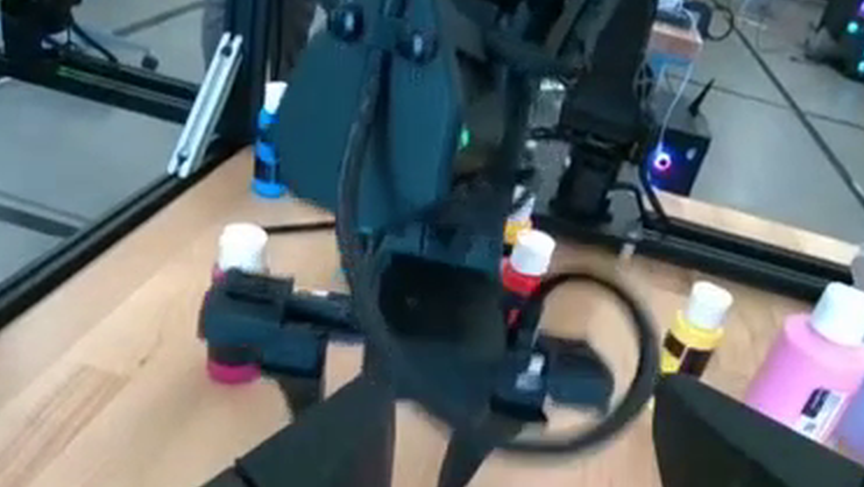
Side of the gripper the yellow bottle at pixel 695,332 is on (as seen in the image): right
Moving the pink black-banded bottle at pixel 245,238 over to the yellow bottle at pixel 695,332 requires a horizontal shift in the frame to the right.
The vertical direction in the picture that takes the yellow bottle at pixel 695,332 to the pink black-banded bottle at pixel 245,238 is up.
